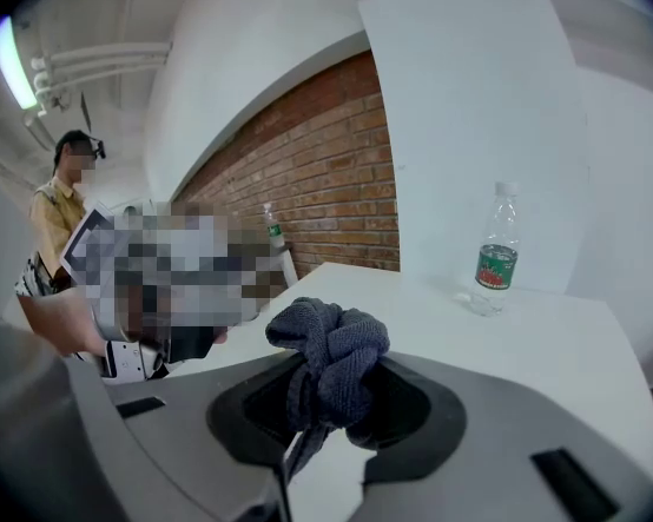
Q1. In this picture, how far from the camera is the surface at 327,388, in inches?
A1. 3.2 inches

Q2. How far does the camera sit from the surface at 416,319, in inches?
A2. 11.3 inches

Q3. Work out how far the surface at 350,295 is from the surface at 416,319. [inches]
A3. 6.2 inches

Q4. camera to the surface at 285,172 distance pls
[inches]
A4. 29.9 inches

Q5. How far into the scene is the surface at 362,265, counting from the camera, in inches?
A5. 28.9 inches

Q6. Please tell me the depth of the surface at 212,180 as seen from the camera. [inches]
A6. 47.3 inches

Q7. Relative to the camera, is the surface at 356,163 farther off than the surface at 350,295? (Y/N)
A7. Y

